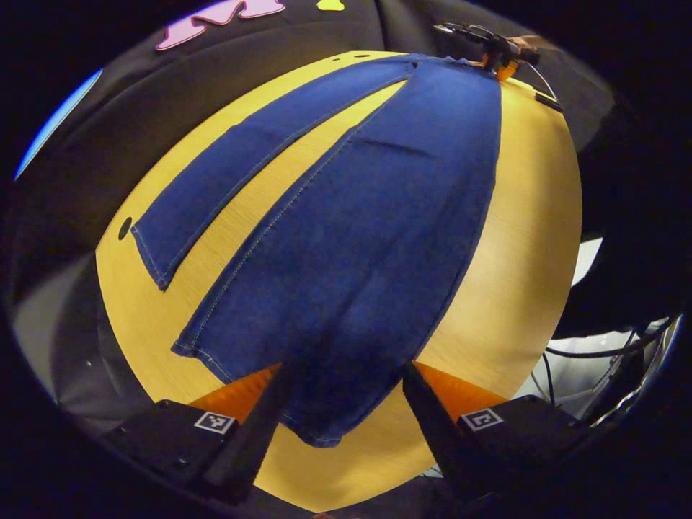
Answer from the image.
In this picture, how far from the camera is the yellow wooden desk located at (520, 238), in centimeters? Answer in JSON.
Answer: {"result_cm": 17.1}
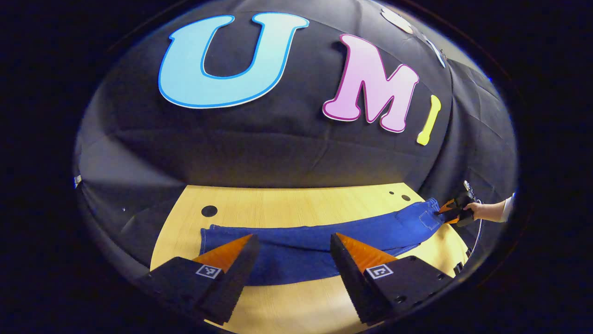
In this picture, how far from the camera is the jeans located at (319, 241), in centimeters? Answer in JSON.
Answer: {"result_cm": 34.7}
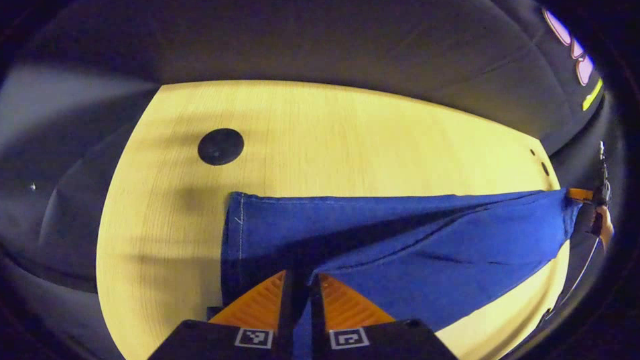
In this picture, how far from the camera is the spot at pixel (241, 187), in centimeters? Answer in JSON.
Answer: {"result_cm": 21.5}
